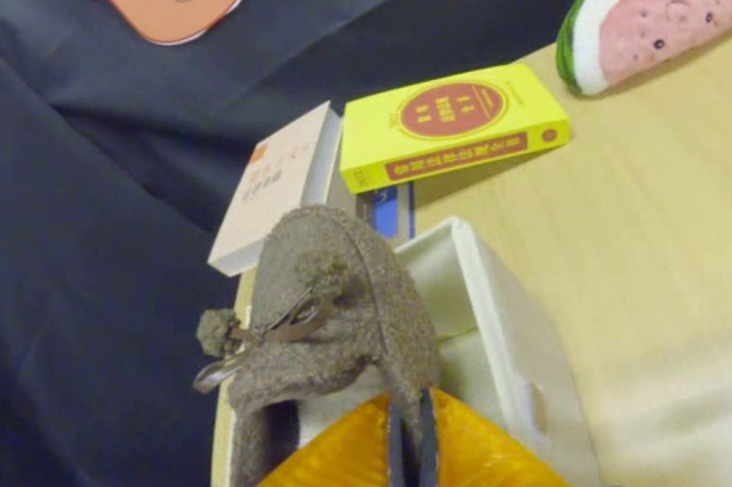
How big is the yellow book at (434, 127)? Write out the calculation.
True span ≈ 26.9 cm
Edge pixels: (340, 149), (556, 99)
Apparent span = √((556 − 340)² + (149 − 99)²) = 222 px
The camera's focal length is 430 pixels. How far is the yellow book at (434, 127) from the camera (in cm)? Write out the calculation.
Distance = focal length × true span / apparent span = 430 × 26.9 / 222 = 52.1 cm
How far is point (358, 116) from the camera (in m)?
0.552
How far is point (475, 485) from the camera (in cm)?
8.3
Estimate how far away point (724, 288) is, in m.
0.271
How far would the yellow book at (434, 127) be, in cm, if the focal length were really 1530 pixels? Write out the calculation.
Distance = focal length × true span / apparent span = 1530 × 26.9 / 222 = 185.4 cm
